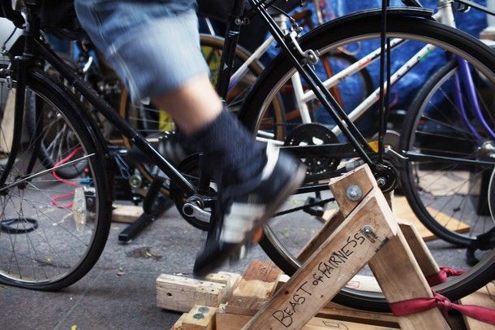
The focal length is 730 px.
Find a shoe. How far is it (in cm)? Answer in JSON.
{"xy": [248, 210], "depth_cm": 143.8}
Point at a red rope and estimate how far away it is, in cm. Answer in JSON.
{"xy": [64, 181], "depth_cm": 224.0}
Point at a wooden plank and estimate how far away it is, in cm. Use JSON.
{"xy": [423, 230], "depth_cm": 234.3}
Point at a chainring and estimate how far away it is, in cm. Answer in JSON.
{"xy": [314, 140], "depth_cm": 196.8}
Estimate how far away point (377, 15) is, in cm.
166.0
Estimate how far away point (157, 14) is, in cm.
144.9
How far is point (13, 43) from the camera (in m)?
1.912
